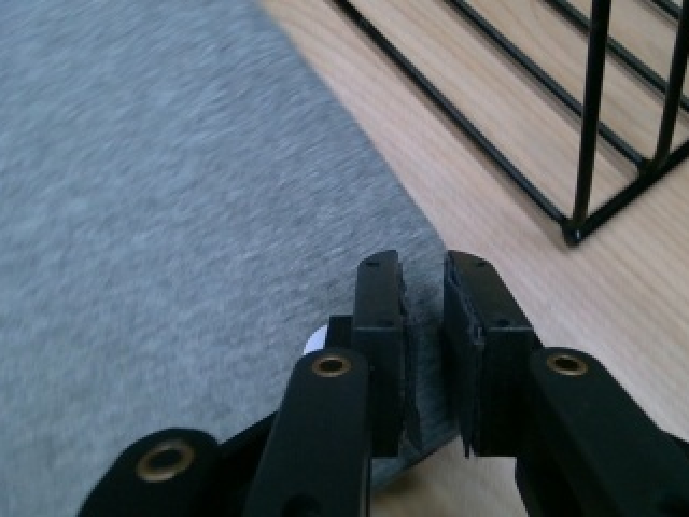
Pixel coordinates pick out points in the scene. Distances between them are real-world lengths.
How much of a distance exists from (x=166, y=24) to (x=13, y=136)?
55 mm

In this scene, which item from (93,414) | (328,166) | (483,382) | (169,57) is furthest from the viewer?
(169,57)

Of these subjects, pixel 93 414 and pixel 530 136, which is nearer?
pixel 93 414

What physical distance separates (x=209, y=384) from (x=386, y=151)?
0.079 m

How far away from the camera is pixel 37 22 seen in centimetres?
15.1

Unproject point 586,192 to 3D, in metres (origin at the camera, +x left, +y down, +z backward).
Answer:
(-0.065, -0.018, -0.120)

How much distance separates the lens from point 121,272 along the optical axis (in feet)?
0.350

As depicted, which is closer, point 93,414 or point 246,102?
point 93,414

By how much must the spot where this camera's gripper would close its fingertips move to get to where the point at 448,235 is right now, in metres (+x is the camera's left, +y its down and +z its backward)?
(-0.009, -0.012, -0.010)

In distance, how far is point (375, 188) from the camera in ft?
0.377

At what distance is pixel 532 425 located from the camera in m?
0.066

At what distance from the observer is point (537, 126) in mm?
139

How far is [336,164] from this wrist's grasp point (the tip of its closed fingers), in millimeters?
37

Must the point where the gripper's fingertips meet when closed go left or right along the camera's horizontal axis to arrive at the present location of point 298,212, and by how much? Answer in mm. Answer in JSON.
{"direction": "left", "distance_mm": 29}

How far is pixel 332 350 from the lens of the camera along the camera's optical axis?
0.069 meters

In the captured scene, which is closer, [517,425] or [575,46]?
[517,425]

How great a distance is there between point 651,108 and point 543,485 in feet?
0.431

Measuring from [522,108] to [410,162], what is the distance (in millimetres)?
42

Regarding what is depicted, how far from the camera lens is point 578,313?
0.114 metres

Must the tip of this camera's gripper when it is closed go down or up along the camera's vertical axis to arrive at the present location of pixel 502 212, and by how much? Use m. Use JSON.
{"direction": "up", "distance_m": 0.019}

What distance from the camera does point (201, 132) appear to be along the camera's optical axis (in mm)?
128

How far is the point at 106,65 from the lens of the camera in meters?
0.142

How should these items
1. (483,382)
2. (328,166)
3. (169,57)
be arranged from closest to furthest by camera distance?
(483,382), (328,166), (169,57)

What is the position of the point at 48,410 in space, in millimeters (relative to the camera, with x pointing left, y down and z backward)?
(57, 30, -95)

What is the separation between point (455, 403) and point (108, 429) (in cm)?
6.6

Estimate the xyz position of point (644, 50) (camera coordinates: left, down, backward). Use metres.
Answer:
(-0.102, -0.071, -0.150)

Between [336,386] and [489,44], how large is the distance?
137mm
